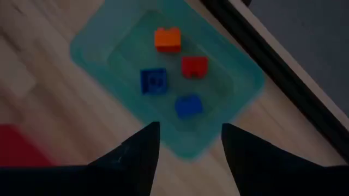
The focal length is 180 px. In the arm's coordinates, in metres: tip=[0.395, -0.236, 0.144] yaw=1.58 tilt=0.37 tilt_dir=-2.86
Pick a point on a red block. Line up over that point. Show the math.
Red block: pixel (194, 66)
Going straight down, the gripper lands at: (194, 114)
Offset right in the image ≈ 0.000 m
Offset up in the image ≈ 0.059 m
Image right, in the arm's axes = (cos(yaw), sin(yaw)) = (cos(1.58), sin(1.58)) = (-0.009, 1.000)
Image up, in the arm's axes = (-sin(yaw), cos(yaw)) = (-1.000, -0.009)
Move = offset right × image right + offset up × image up = 0.000 × (-0.009, 1.000) + 0.059 × (-1.000, -0.009) = (-0.059, -0.001) m
Target = tip + move = (0.395, -0.236) + (-0.059, -0.001) = (0.336, -0.237) m
Distance to move = √((-0.059)² + (-0.001)²) = 0.059 m
Lined up before the move (within 0.02 m)? 0.059 ≥ 0.02, so no
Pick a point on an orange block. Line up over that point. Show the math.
Orange block: pixel (167, 39)
Going straight down, the gripper lands at: (194, 114)
Offset right in the image ≈ -0.033 m
Offset up in the image ≈ 0.092 m
Image right, in the arm's axes = (cos(yaw), sin(yaw)) = (cos(1.58), sin(1.58)) = (-0.009, 1.000)
Image up, in the arm's axes = (-sin(yaw), cos(yaw)) = (-1.000, -0.009)
Move = offset right × image right + offset up × image up = -0.033 × (-0.009, 1.000) + 0.092 × (-1.000, -0.009) = (-0.092, -0.034) m
Target = tip + move = (0.395, -0.236) + (-0.092, -0.034) = (0.303, -0.270) m
Distance to move = √((-0.092)² + (-0.034)²) = 0.098 m
Lined up before the move (within 0.02 m)? 0.098 ≥ 0.02, so no
